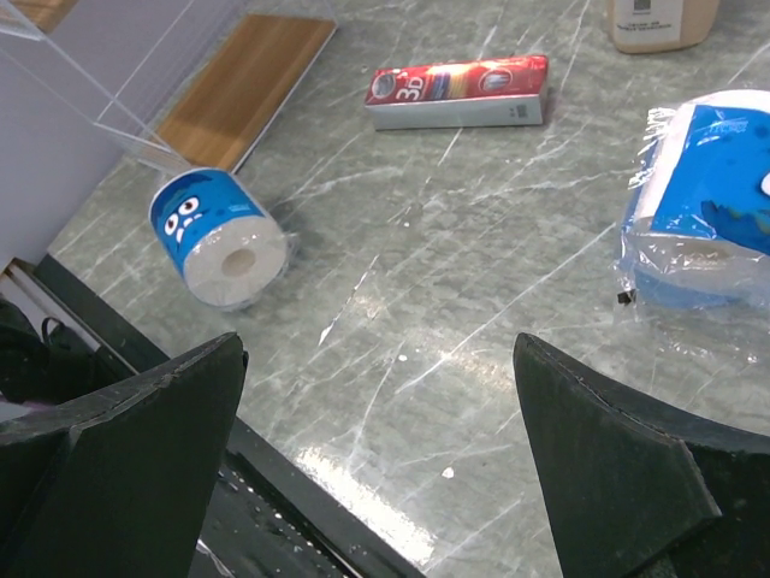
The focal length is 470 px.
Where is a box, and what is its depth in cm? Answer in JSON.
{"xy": [498, 90], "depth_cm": 47.4}
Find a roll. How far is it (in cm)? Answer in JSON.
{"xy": [225, 246], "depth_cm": 44.3}
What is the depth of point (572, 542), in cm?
10.0
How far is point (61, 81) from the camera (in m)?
0.649
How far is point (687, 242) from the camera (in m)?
0.290
